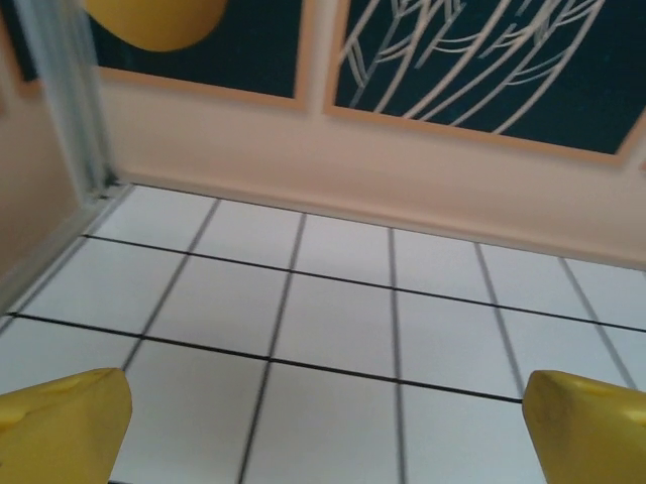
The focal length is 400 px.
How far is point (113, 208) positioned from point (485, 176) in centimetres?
41.2

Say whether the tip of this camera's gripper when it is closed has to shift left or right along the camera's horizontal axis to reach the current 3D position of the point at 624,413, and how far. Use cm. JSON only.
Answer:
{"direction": "right", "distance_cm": 5.2}

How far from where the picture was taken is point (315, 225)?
17.53 inches

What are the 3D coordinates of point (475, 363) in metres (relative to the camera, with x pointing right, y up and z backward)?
(0.127, -0.098, -0.327)

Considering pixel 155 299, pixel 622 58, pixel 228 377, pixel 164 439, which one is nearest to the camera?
pixel 164 439

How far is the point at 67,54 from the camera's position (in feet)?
1.308

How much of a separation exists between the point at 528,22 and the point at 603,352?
30.6 cm

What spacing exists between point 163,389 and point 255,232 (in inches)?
7.49

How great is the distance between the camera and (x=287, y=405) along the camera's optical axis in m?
0.278

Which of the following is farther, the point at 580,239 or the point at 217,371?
the point at 580,239

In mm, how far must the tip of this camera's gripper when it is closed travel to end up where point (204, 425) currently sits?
203

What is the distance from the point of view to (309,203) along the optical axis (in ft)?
1.644

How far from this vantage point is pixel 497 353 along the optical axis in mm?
338

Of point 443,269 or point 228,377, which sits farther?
point 443,269

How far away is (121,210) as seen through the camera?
42.1cm

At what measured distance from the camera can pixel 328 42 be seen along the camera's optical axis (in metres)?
0.390

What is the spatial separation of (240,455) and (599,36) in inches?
17.99

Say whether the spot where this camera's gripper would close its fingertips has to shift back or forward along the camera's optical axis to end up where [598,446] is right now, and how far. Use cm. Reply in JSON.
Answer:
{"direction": "back", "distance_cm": 2.3}

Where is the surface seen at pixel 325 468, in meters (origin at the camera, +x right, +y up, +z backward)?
(0.003, -0.141, -0.250)

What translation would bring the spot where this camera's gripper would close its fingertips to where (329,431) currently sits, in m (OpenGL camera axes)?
(0.004, -0.092, -0.174)

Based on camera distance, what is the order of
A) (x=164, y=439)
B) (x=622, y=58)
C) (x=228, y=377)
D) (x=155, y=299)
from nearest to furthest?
(x=164, y=439) < (x=228, y=377) < (x=155, y=299) < (x=622, y=58)

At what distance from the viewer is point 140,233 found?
0.397m

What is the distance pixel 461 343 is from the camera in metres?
0.341

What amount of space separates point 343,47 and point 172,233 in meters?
0.252

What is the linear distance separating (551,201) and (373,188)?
0.207 metres

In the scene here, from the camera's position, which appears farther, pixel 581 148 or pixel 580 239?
pixel 580 239

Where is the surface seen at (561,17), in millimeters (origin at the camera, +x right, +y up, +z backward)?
(217, 204, -356)
